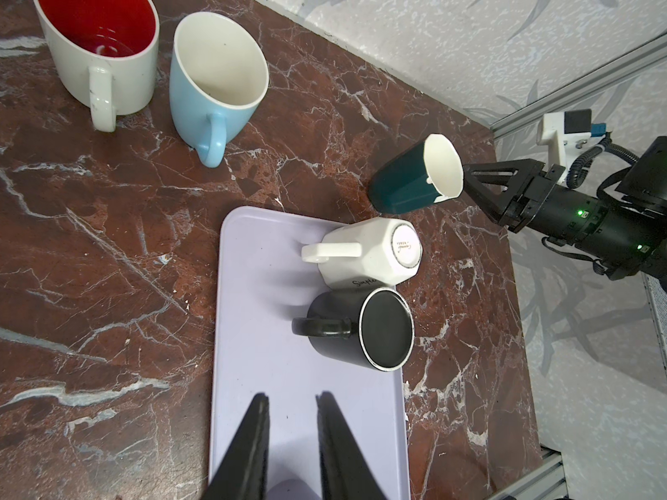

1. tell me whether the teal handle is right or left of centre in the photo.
left
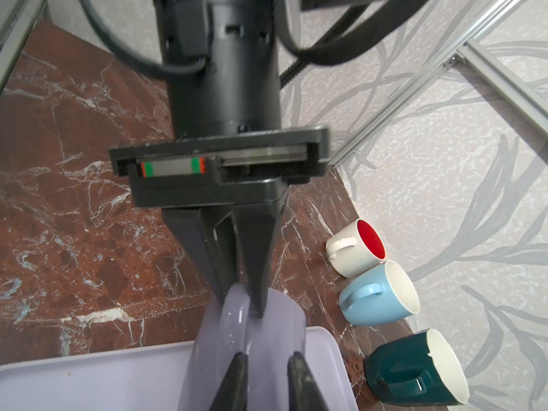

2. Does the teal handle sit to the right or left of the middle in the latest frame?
right
